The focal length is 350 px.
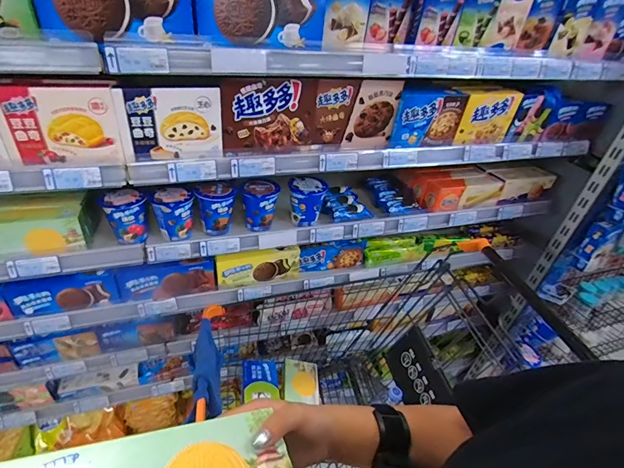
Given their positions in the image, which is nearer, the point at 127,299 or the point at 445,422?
the point at 445,422

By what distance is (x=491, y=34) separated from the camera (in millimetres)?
747

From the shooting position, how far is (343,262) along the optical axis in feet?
3.452

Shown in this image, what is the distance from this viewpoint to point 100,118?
0.586 metres

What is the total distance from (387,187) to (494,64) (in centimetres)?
40.8

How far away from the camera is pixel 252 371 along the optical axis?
1005mm

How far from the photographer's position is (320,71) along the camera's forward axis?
66.9 cm

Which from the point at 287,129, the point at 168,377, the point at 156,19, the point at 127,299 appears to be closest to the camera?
the point at 156,19

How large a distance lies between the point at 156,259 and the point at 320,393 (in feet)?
2.036

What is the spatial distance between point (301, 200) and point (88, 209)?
49.9 cm

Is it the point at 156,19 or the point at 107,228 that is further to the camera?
the point at 107,228

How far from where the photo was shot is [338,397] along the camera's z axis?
1.104 metres

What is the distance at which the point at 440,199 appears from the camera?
100.7 centimetres

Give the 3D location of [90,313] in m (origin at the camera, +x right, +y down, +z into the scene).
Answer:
(-0.547, 0.196, 0.820)

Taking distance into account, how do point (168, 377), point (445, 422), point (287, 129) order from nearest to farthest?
point (445, 422), point (287, 129), point (168, 377)

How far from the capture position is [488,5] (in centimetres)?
70.6

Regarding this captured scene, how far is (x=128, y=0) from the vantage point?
1.639 ft

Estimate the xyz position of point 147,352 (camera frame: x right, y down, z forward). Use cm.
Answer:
(-46.8, 33.4, 95.7)

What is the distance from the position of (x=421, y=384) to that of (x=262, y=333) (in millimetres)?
448

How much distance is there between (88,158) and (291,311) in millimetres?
690

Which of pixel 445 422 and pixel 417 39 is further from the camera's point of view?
pixel 417 39

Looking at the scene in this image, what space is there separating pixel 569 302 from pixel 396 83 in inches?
39.45

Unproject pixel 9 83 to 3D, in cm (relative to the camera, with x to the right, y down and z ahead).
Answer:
(-51.6, -25.7, 54.5)
